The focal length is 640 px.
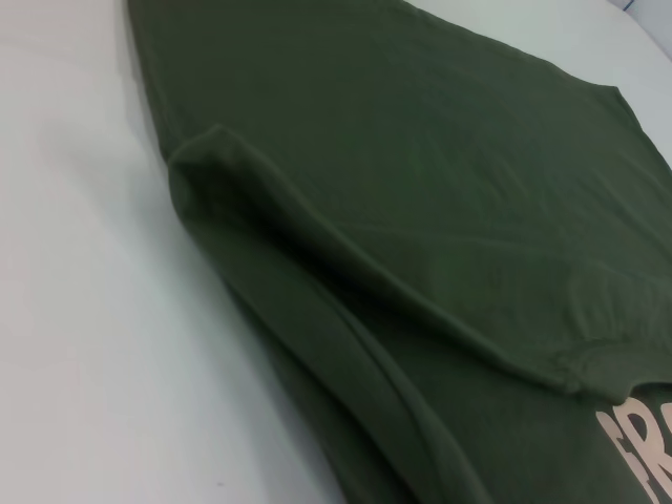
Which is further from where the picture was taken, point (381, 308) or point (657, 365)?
point (657, 365)

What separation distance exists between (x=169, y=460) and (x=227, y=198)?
0.102 m

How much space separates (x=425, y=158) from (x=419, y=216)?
5.7cm

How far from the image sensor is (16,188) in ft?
0.704

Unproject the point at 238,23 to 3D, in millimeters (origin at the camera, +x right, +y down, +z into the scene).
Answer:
(-49, -127, 353)

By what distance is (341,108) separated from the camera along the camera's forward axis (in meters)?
0.351

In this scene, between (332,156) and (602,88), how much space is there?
42.0 cm

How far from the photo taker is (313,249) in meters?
0.251

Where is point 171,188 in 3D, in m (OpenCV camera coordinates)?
(-0.059, -0.025, 0.240)

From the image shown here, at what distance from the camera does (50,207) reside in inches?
8.53

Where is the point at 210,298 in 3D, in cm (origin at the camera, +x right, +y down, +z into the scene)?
(-4.2, 1.5, 22.6)

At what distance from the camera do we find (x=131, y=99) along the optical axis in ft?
0.895

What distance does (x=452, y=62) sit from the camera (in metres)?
0.476

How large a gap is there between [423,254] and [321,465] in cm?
12.6

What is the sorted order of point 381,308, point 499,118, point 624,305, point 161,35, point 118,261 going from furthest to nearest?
point 499,118, point 624,305, point 161,35, point 381,308, point 118,261

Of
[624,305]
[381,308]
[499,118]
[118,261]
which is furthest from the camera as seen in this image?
[499,118]

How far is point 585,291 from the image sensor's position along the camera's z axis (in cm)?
35.8

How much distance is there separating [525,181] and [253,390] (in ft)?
0.881

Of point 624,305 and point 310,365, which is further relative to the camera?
point 624,305

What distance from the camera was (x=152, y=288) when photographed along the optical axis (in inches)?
8.50

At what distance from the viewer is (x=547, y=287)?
34.0cm

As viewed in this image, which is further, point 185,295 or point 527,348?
point 527,348

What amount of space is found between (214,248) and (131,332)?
0.045 m
